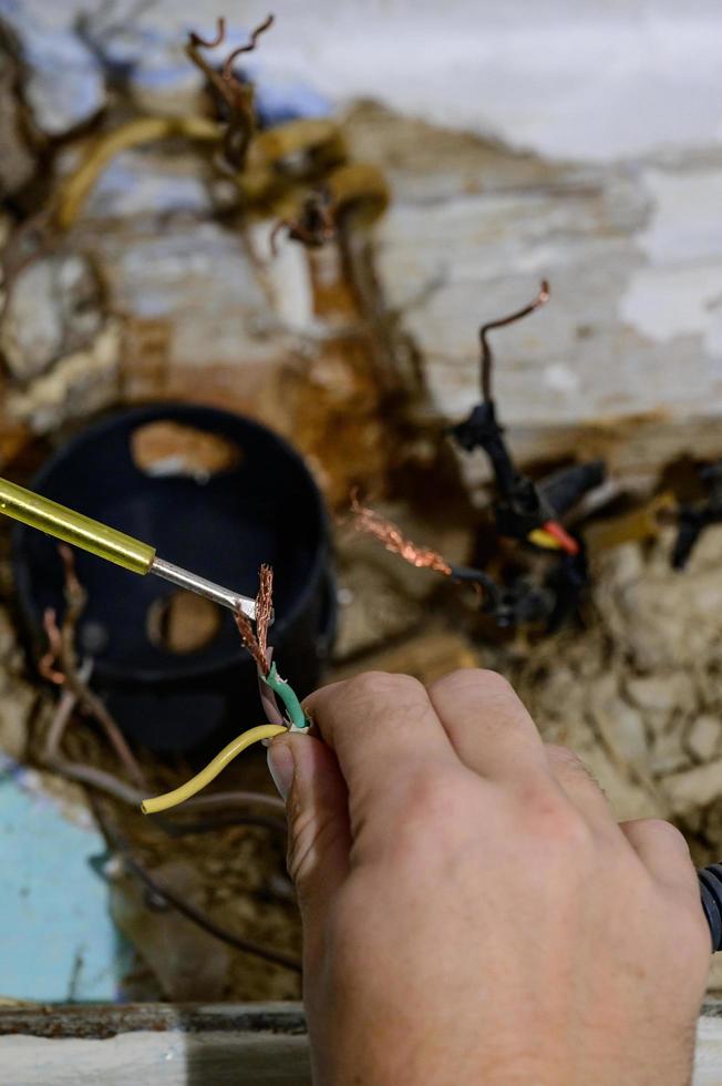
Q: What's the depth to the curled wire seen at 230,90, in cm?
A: Roughly 34.2 centimetres from the viewpoint.
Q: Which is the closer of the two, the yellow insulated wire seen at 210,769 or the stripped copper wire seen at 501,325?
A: The yellow insulated wire sits closer.
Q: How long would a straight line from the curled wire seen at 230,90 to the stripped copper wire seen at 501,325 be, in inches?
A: Roughly 4.0 inches in a straight line.
